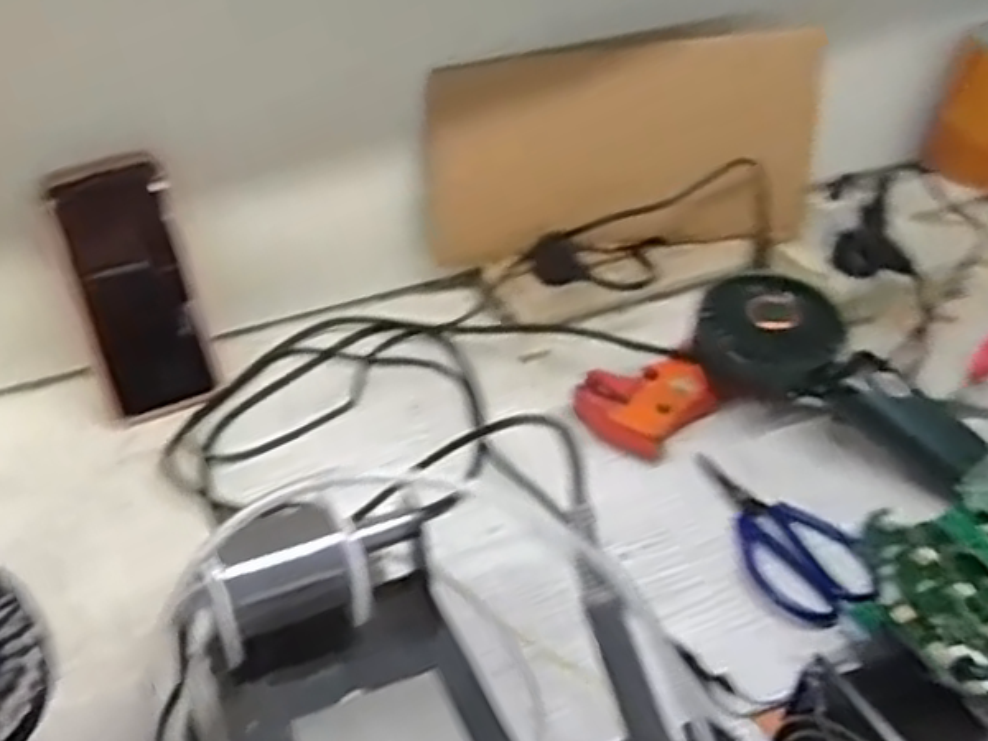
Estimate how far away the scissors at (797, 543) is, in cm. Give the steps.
Edge pixels: (695, 458), (876, 597)
True size across the view: about 12.9 cm
Size in the image = sqrt((876 - 695)^2 + (597 - 458)^2) = 228 px
Focal length: about 1040 px
Distance = focal length * true size / size in the image = 1040 * 12.9 / 228 = 58.8 cm
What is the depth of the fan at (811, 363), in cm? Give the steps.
Edge pixels: (695, 316), (987, 451)
True size across the view: about 20.1 cm
Size in the image = sqrt((987 - 695)^2 + (451 - 316)^2) = 322 px
Distance = focal length * true size / size in the image = 1040 * 20.1 / 322 = 64.9 cm
